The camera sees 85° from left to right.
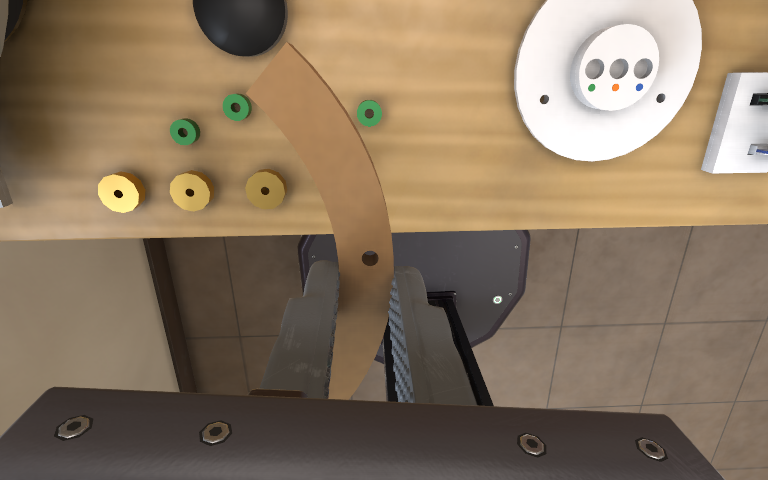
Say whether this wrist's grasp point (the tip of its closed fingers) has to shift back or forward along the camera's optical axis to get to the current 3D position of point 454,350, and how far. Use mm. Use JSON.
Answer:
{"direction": "back", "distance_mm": 50}

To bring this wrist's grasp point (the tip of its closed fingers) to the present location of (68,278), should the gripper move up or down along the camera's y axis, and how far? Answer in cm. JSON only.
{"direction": "down", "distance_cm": 5.5}

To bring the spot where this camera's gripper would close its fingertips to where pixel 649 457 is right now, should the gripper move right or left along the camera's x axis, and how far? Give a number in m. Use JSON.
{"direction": "right", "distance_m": 0.051}

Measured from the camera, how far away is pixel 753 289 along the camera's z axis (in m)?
1.282

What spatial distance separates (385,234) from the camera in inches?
5.86

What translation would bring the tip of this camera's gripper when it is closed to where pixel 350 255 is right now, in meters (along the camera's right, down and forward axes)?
(-0.005, -0.012, -0.011)

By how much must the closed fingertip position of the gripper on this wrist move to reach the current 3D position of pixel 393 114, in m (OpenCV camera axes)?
(0.014, -0.100, 0.112)

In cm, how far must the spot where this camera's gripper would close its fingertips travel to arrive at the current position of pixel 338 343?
2.5

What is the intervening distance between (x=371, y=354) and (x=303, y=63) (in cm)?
10.9

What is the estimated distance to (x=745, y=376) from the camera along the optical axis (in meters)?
1.410

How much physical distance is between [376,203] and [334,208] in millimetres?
15

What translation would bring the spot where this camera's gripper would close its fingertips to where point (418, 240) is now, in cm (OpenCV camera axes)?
(8.1, -1.7, 73.1)

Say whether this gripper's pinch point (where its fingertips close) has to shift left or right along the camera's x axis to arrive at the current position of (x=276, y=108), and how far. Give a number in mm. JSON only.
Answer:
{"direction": "left", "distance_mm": 26}

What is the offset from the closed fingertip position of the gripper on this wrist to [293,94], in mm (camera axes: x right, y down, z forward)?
(-21, -63, -32)

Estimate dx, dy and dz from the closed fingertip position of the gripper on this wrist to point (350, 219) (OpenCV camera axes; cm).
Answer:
(-0.4, -2.5, -1.6)

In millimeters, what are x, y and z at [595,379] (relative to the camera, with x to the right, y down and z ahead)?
(701, 462, 1389)

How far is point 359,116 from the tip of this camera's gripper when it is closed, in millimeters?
142

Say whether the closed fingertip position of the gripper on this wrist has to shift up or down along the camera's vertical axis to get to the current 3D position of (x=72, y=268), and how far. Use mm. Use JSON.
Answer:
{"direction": "down", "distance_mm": 37}

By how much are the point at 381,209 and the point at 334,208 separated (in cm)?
1.6

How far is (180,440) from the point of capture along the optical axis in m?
0.063
